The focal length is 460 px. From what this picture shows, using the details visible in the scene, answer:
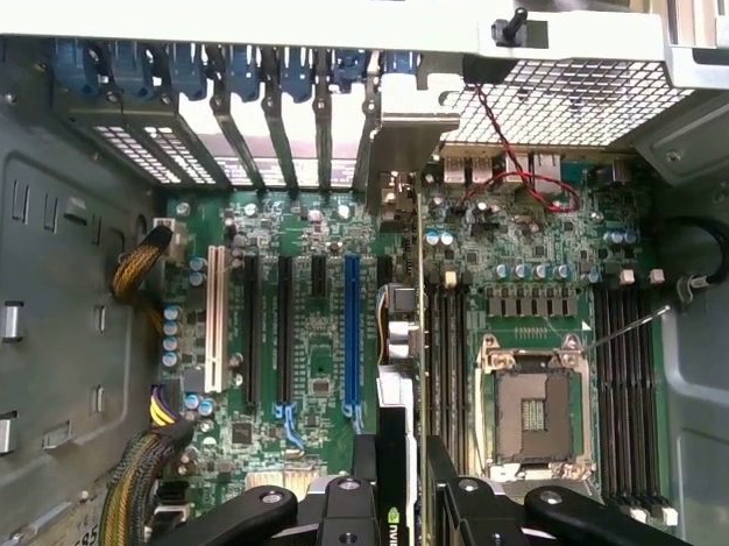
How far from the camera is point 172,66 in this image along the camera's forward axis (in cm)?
16.8

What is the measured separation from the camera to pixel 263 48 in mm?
173

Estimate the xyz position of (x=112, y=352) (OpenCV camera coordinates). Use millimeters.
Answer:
(-129, 41, 232)

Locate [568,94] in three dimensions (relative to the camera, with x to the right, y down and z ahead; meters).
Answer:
(0.093, -0.081, 0.209)

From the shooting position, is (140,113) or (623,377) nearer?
(140,113)

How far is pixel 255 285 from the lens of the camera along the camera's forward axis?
0.915 ft

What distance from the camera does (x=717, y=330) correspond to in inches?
10.32

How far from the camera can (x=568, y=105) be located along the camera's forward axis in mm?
219

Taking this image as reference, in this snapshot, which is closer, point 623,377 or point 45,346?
point 45,346

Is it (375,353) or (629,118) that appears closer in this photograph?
(629,118)

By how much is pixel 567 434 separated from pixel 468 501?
22.6 cm

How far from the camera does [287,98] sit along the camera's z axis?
0.185m

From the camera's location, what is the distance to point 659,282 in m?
0.289

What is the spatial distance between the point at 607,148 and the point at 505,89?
11.1 centimetres

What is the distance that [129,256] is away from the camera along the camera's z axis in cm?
21.5

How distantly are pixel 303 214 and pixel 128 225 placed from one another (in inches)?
3.94

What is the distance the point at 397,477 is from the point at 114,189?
0.202 m

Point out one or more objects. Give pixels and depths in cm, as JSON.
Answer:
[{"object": "gpu", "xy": [396, 429], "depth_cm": 12.9}, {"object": "motherboard", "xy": [313, 341], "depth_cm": 28.5}]
